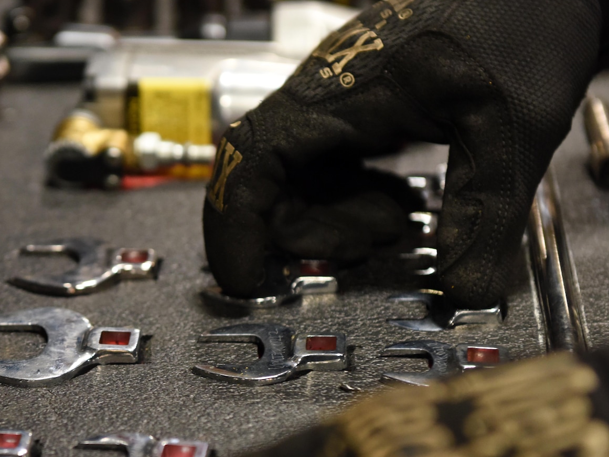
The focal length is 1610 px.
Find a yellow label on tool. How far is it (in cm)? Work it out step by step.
Position in the image: (175, 108)
Edges: (139, 90), (211, 128)
Apparent span = √((211 − 139)² + (128 − 90)²) = 81 px
Actual span ≈ 3.7 cm
Distance from the camera = focal length × actual span / apparent span = 1610 × 3.7 / 81 = 73.5 cm
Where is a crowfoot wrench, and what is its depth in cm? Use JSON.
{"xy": [57, 349], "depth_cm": 60.6}
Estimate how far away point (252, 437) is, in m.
0.559
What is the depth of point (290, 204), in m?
0.641
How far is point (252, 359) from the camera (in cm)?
60.3
